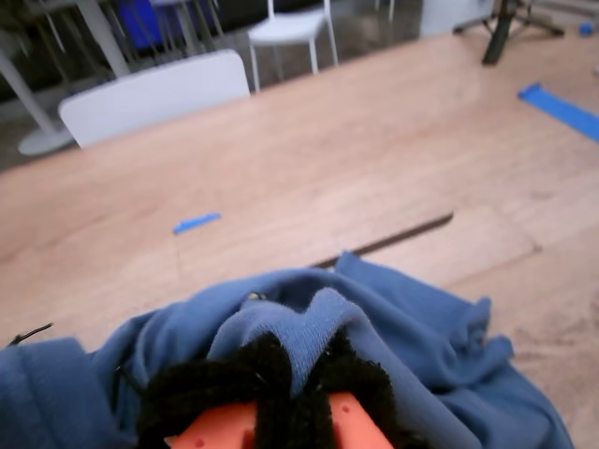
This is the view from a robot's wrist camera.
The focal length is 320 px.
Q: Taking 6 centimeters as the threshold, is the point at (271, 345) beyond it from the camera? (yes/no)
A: yes
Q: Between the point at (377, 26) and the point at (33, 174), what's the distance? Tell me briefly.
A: Close to 305.2 centimeters.
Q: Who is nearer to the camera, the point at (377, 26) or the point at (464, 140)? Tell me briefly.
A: That's the point at (464, 140).
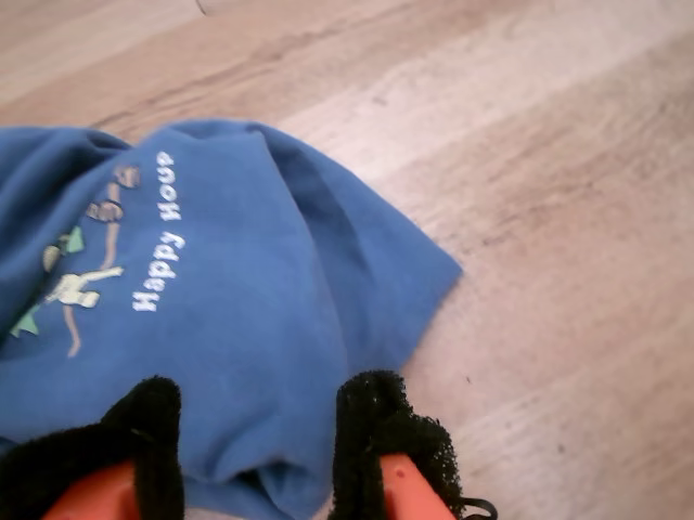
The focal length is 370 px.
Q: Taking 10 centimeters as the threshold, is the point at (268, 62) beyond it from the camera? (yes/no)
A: yes
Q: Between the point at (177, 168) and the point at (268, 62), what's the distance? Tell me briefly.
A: Close to 14.0 centimeters.
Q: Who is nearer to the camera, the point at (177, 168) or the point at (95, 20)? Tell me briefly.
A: That's the point at (177, 168).
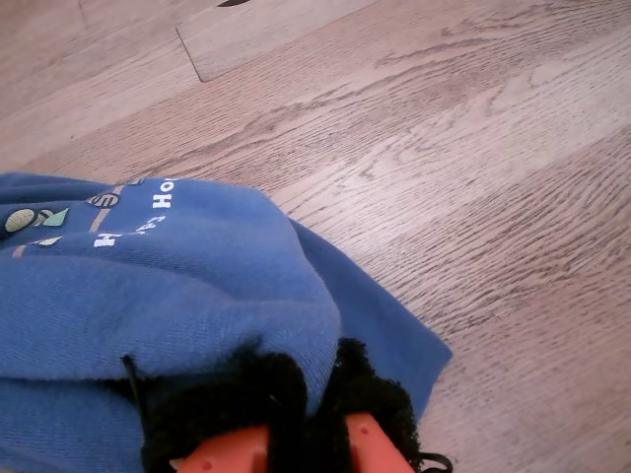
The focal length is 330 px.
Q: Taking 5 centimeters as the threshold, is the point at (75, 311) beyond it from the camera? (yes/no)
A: yes
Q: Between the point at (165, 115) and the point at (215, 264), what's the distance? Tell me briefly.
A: Close to 20.8 centimeters.
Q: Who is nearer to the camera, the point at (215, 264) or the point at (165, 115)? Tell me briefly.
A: That's the point at (215, 264).
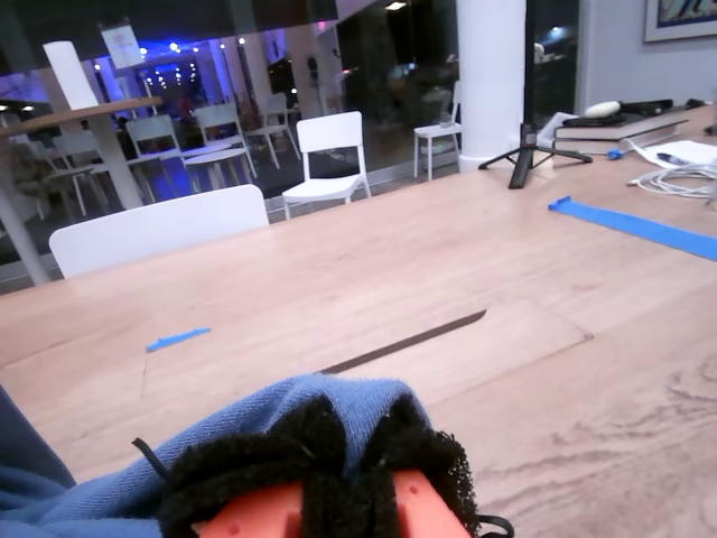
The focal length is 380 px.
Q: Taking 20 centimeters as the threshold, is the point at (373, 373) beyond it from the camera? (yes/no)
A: yes
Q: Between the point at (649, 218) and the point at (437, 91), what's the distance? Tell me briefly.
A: Close to 364.6 centimeters.
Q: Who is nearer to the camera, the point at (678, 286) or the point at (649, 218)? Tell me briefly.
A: That's the point at (678, 286).
